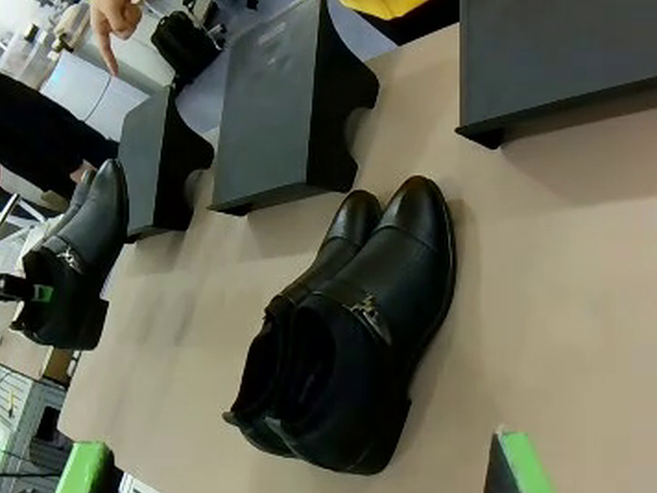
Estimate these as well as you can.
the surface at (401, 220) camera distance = 58.8 centimeters
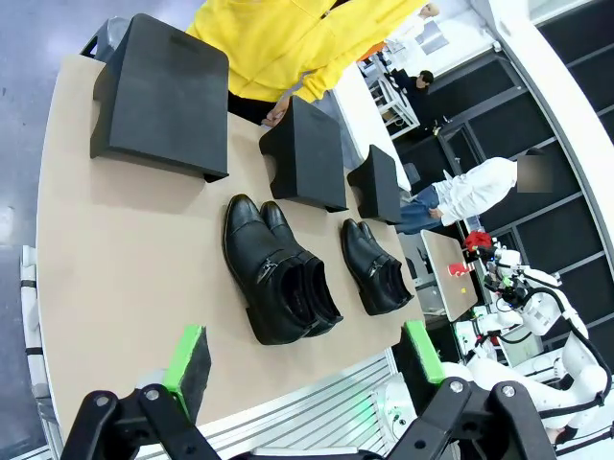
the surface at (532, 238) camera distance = 358.6 centimeters
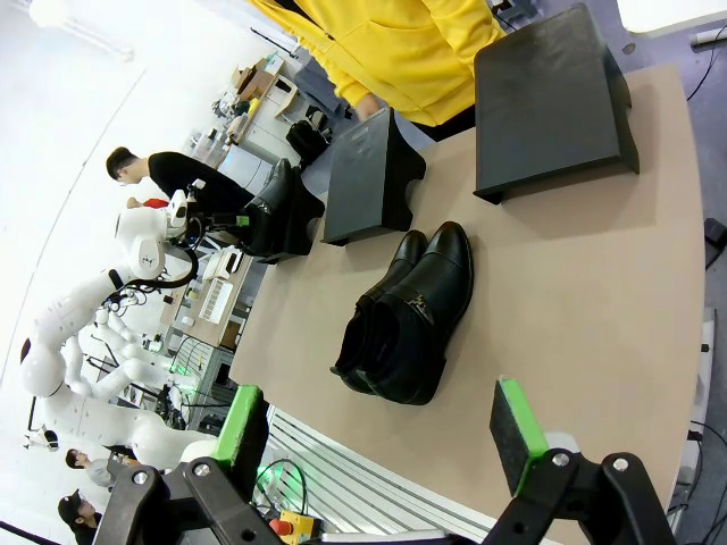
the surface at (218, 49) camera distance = 395.2 centimeters
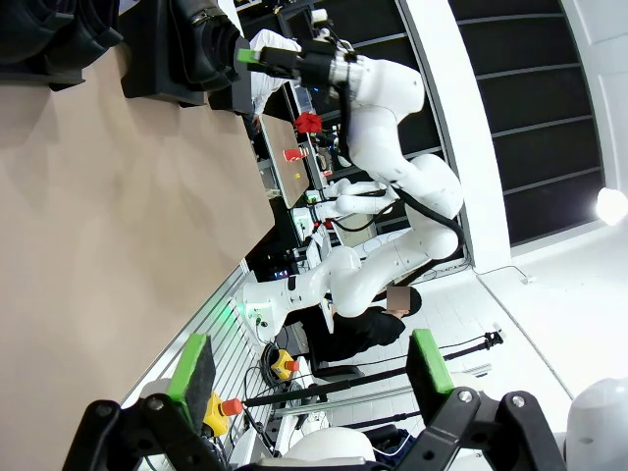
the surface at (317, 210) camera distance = 226.6 centimeters
